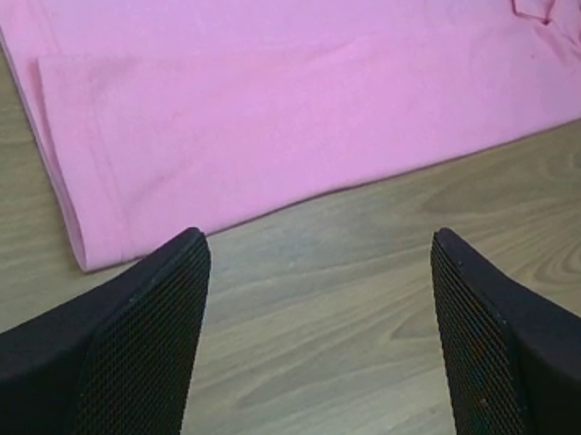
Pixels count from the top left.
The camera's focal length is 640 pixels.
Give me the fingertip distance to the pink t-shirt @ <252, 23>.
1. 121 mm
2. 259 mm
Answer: 2
